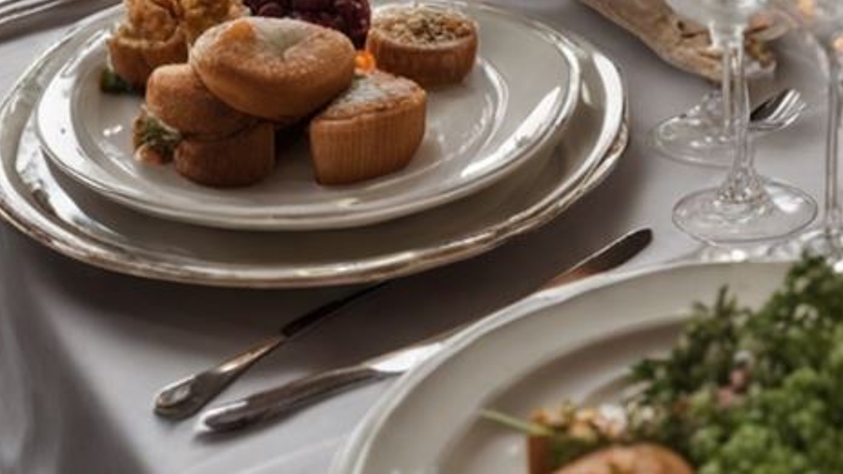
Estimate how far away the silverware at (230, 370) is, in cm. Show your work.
Edges: (153, 408), (384, 285)
Physical size parallel to the image plane ≈ 14.2 cm
Size in pixels = √((384 − 153)² + (408 − 285)²) = 262 px
Focal length ≈ 1950 px
Distance from the camera = focal length × physical size ÷ size in pixels = 1950 × 14.2 ÷ 262 = 105.7 cm
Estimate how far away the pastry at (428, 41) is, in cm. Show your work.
Edges: (364, 45), (479, 45)
Physical size parallel to the image plane ≈ 8.0 cm
Size in pixels = 479 − 364 = 115 px
Distance from the camera = focal length × physical size ÷ size in pixels = 1950 × 8.0 ÷ 115 = 135.7 cm
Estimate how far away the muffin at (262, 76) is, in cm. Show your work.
Edges: (188, 58), (355, 74)
Physical size parallel to the image plane ≈ 10.4 cm
Size in pixels = √((355 − 188)² + (74 − 58)²) = 168 px
Distance from the camera = focal length × physical size ÷ size in pixels = 1950 × 10.4 ÷ 168 = 120.7 cm
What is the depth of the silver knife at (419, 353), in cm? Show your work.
Edges: (197, 433), (652, 242)
Physical size parallel to the image plane ≈ 26.5 cm
Size in pixels = √((652 − 197)² + (433 − 242)²) = 493 px
Distance from the camera = focal length × physical size ÷ size in pixels = 1950 × 26.5 ÷ 493 = 104.8 cm
